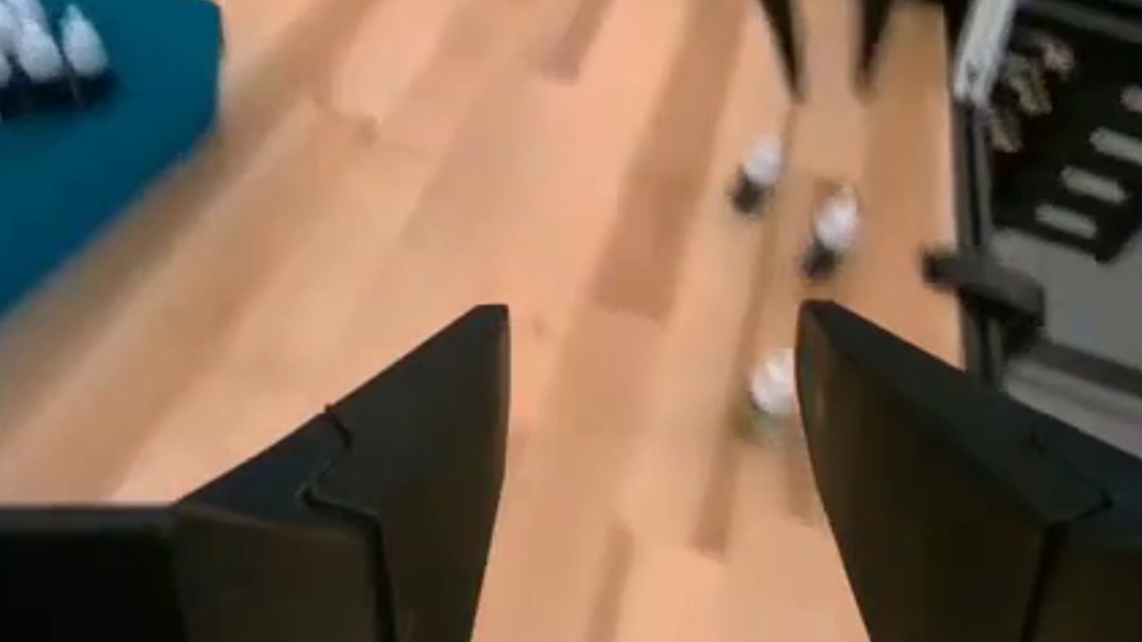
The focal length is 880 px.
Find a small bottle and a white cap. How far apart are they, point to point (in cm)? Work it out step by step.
Small bottle: pixel (757, 175), depth ≈ 45.5 cm
White cap: pixel (80, 44), depth ≈ 43.3 cm
Offset across the image ≈ 34.5 cm
Depth offset = 45.5 − 43.3 = 2.2 cm
Straight-line distance = √(offset across the image² + depth offset²) = √(34.5² + 2.2²) = 34.6 cm
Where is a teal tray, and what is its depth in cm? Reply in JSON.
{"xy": [4, 216], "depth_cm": 33.6}
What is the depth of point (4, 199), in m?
0.34
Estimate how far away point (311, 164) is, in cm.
45.3
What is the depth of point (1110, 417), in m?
1.52
